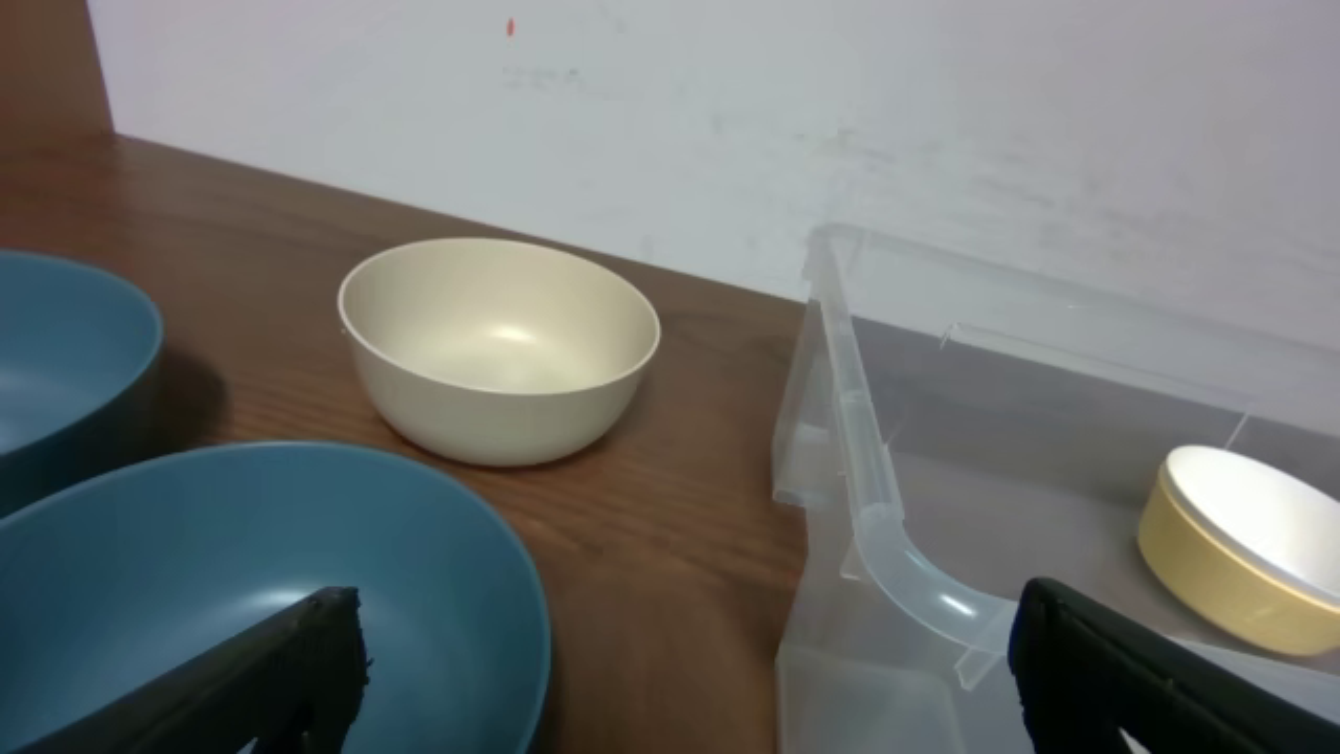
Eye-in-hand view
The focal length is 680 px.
The yellow bowl at [1263, 610] lies at roughly 335 millimeters from the camera.
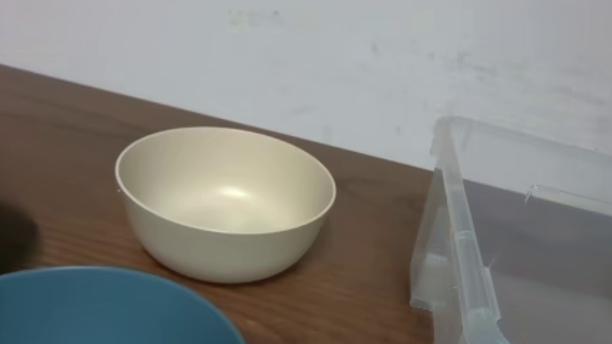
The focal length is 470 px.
The cream bowl at [230, 194] lies at roughly 439 millimeters from the camera.
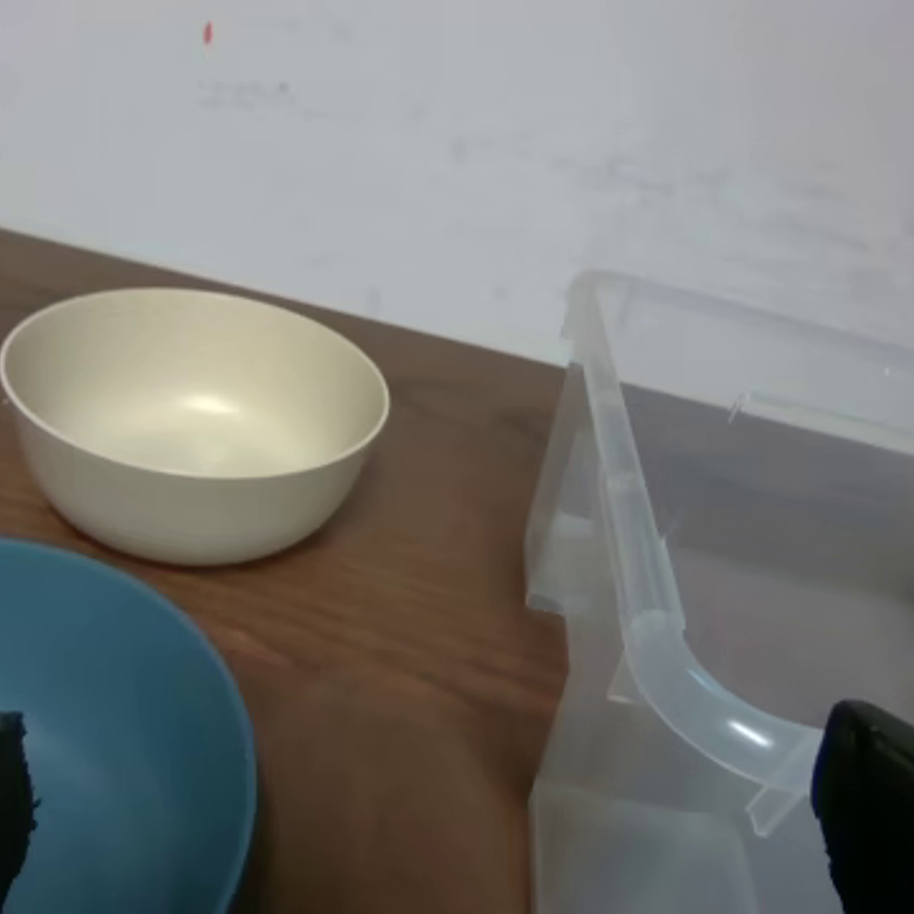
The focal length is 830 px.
The cream bowl at [201, 407] lies at roughly 439 millimeters from the camera.
